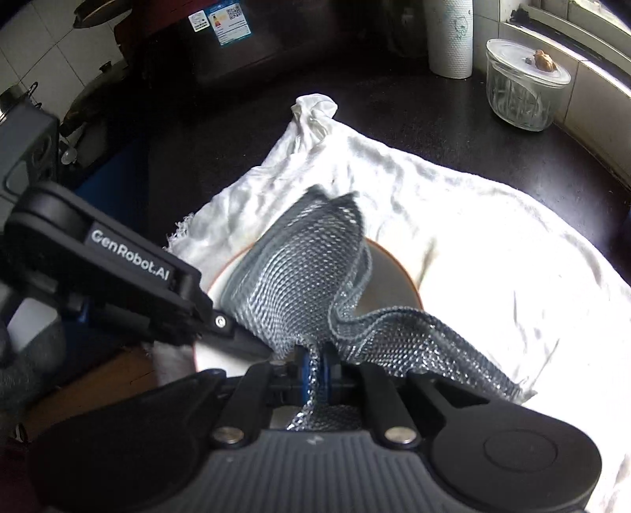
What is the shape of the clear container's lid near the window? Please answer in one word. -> Round
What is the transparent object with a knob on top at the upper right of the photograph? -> It is a clear container with a lid.
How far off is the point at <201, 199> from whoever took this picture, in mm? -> Roughly 295 mm.
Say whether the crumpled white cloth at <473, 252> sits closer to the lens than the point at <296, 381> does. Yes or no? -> No.
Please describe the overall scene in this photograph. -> The photograph shows a dark countertop on which a crumpled white fabric is spread beneath a dish with a brown rim. Black robotic gripper parts in the foreground are positioned at a piece of shiny, silvery textured material over the dish. A transparent lidded container and a white cylindrical object stand toward the back, near a tiled wall.
